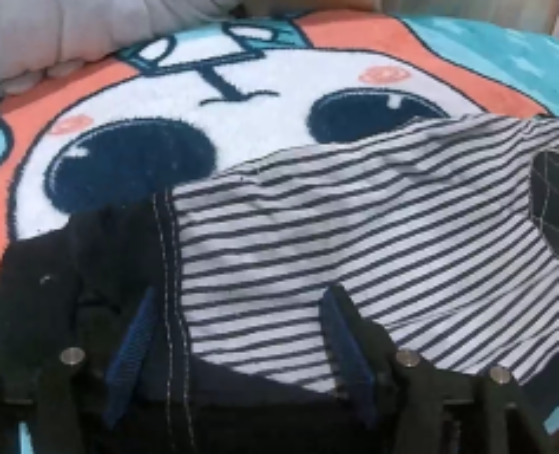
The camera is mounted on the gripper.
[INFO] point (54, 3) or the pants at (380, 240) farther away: point (54, 3)
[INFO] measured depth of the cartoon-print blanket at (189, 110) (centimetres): 20.5
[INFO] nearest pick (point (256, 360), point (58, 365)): point (58, 365)
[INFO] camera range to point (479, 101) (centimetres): 23.2
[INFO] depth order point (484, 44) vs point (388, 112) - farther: point (484, 44)
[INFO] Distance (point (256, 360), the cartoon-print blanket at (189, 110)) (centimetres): 16.5
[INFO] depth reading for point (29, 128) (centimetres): 19.5
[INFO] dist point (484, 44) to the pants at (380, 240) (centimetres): 37.6
